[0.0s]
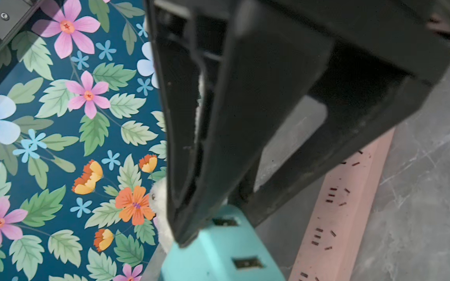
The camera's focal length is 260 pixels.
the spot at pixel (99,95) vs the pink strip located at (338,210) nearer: the pink strip located at (338,210)
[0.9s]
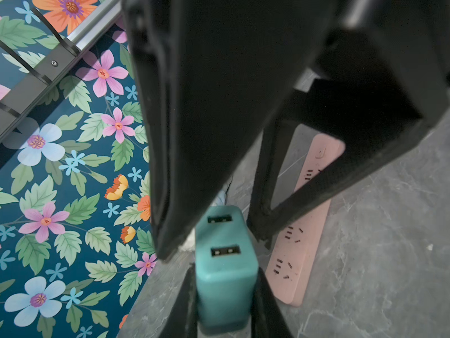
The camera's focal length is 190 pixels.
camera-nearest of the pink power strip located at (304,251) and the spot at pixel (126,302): the pink power strip located at (304,251)
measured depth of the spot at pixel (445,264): 0.162 metres
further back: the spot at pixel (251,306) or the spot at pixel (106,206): the spot at pixel (106,206)
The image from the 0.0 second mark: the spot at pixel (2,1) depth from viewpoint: 0.394 metres
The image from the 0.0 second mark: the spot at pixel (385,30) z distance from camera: 0.060 metres
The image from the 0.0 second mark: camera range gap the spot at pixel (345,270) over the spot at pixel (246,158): 0.162 metres
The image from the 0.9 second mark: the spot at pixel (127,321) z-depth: 0.443 metres
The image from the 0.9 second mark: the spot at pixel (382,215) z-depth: 0.213 metres
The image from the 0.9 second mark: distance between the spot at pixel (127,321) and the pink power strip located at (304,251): 0.457 metres
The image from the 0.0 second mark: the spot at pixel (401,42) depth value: 0.064 metres
